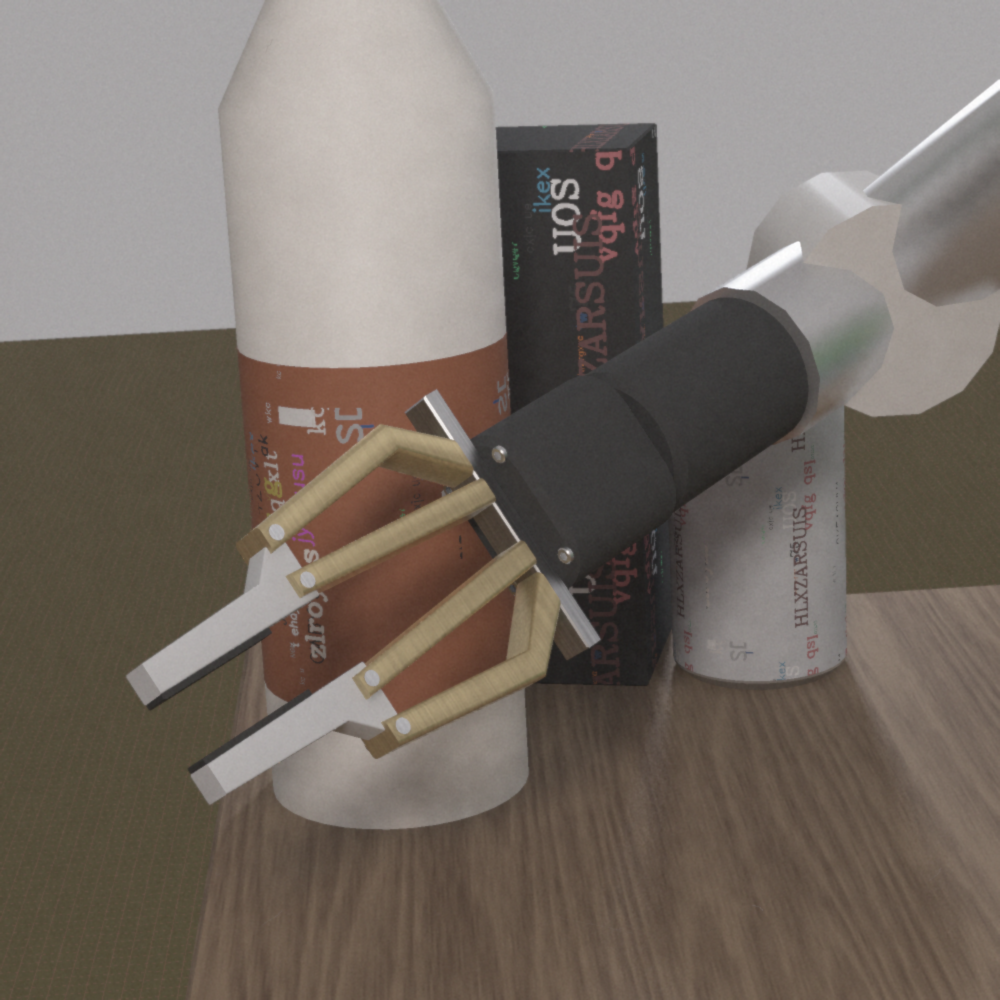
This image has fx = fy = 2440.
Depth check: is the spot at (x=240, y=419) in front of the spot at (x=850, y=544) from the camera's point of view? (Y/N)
N
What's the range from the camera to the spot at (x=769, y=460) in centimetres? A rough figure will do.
88
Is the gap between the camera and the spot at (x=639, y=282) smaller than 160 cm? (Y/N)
Y
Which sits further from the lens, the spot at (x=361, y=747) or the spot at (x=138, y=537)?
spot at (x=138, y=537)
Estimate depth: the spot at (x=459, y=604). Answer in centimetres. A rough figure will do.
67
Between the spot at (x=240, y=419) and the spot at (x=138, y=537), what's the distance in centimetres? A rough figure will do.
75
